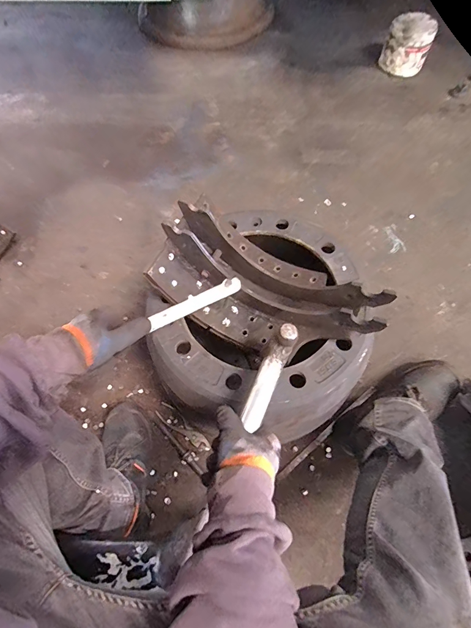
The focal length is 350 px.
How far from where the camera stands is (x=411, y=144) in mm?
1209

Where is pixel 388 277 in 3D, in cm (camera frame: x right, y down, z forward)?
(41.1, -9.6, 93.9)

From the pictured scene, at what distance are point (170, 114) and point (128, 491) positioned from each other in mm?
1192

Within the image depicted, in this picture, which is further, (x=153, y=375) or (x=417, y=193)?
(x=417, y=193)

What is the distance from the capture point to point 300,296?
60.9 centimetres

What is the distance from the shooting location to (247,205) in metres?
1.05

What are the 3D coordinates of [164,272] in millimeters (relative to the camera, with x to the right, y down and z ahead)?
(-117, -68, 570)

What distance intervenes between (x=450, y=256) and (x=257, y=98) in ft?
2.90

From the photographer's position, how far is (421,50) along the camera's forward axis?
1291 mm

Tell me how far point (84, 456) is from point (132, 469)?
10.7cm

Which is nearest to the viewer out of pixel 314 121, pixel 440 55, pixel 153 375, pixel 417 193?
pixel 153 375

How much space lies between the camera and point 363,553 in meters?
0.42

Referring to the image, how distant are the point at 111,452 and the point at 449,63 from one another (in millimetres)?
1785

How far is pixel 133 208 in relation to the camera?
106.2 cm

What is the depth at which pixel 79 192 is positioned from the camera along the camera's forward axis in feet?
3.66

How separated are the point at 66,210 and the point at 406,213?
1.04 meters

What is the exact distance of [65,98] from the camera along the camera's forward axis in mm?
1311

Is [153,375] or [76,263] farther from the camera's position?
[76,263]

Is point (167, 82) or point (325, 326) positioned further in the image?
point (167, 82)

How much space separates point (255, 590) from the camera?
1.005ft

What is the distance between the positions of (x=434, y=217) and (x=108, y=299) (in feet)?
3.20

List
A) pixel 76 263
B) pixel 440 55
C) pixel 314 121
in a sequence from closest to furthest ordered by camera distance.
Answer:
pixel 76 263, pixel 314 121, pixel 440 55

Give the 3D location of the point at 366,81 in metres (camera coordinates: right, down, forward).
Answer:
(0.509, -0.905, 1.364)
